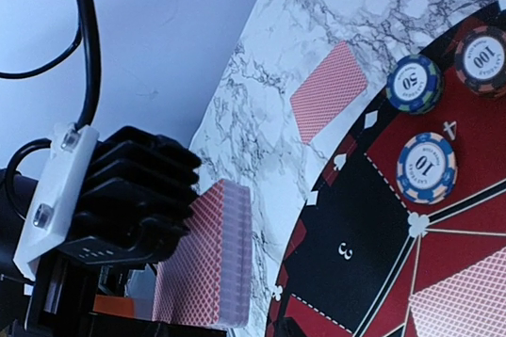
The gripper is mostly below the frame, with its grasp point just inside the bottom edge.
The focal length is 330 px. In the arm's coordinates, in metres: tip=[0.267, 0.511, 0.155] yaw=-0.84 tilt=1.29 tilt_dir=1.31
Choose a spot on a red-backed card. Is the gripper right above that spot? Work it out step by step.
Red-backed card: pixel (337, 80)
Going straight down, the gripper lands at: (430, 306)
Gap right in the picture ≈ -0.033 m
Gap up in the picture ≈ 0.195 m
Picture right, in the arm's axes = (cos(yaw), sin(yaw)) = (cos(-0.84), sin(-0.84)) = (0.667, -0.745)
Picture up, in the arm's axes = (-sin(yaw), cos(yaw)) = (0.745, 0.667)
Move = gap right · picture right + gap up · picture up = -0.033 · (0.667, -0.745) + 0.195 · (0.745, 0.667) = (0.123, 0.155) m
New position = tip + move = (0.267, 0.511) + (0.123, 0.155) = (0.390, 0.666) m
Length of the move = √(0.123² + 0.155²) = 0.198 m
Lined up (within 0.02 m)? 0.198 ≥ 0.02, so no
